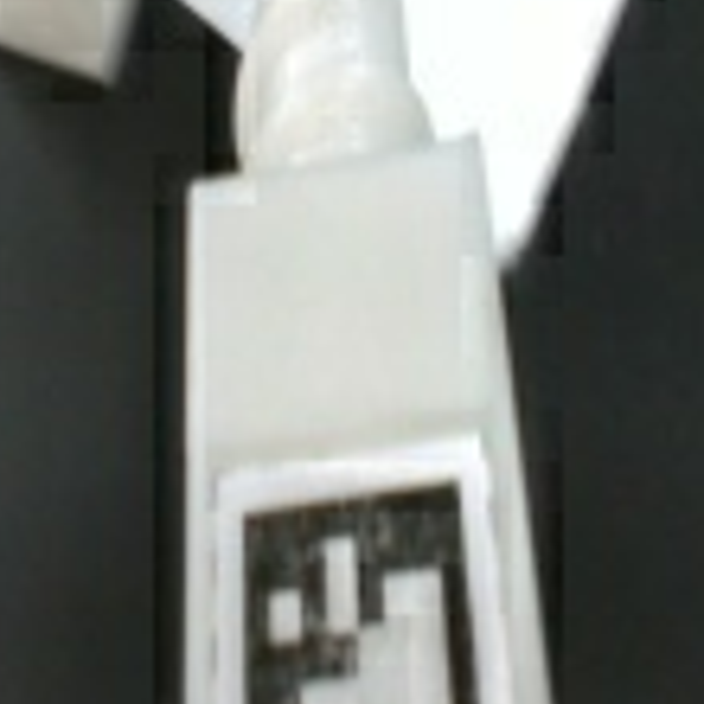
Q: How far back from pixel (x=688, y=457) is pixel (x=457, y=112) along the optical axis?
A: 22 mm
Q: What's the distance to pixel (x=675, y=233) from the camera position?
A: 146 mm
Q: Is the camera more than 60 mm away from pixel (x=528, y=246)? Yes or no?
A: Yes
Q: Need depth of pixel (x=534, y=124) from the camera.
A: 155 mm
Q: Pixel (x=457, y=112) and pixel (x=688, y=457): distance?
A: 46 mm
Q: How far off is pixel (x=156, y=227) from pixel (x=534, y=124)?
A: 59 mm
